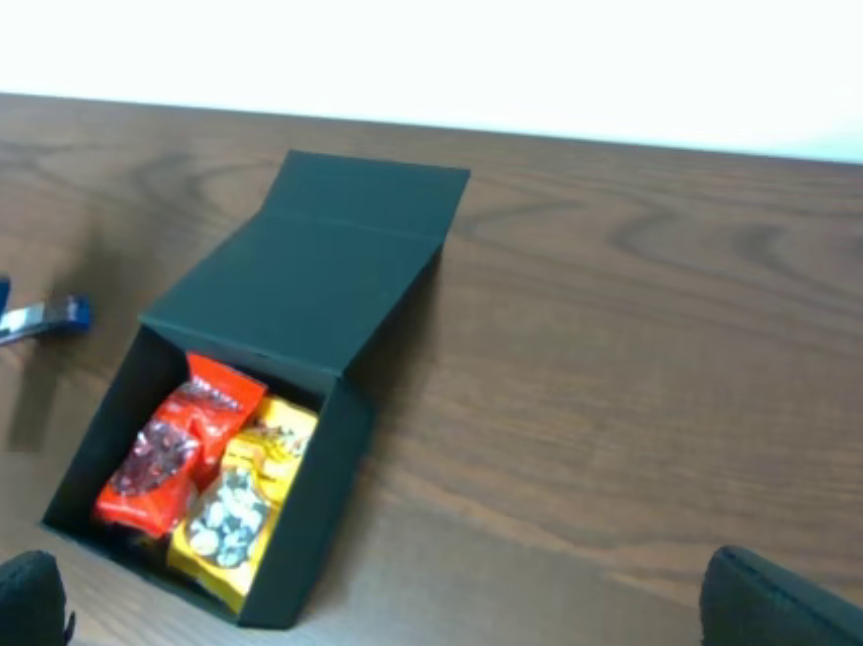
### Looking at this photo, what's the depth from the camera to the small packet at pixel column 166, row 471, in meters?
approx. 0.50 m

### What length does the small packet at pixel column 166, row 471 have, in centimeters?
approx. 14 cm

